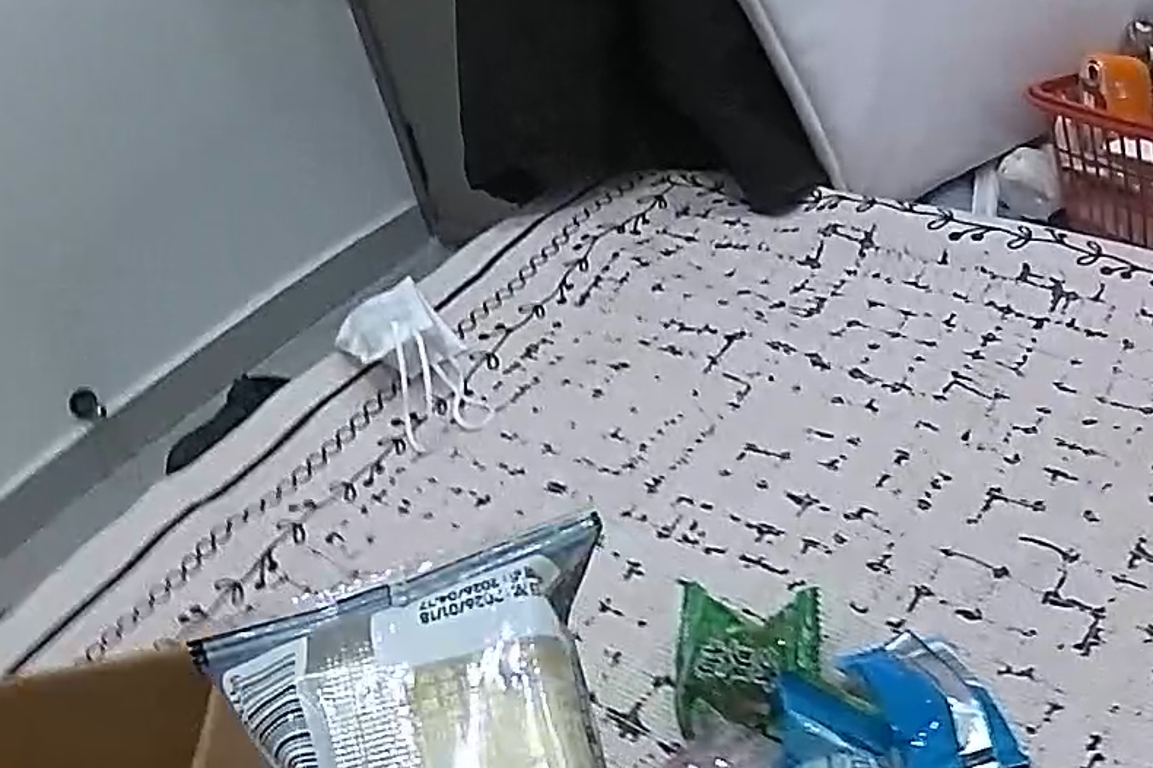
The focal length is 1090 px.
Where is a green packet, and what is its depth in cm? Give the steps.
Location: (730, 659)
Edge pixels: (675, 660), (822, 660)
Size in pixels = 822 − 675 = 147 px
Actual size ≈ 5.0 cm
Distance = focal length × actual size ÷ size in pixels = 1090 × 5.0 ÷ 147 = 37.1 cm
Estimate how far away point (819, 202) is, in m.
0.566
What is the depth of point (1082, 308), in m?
0.451
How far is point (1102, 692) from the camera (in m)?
0.315
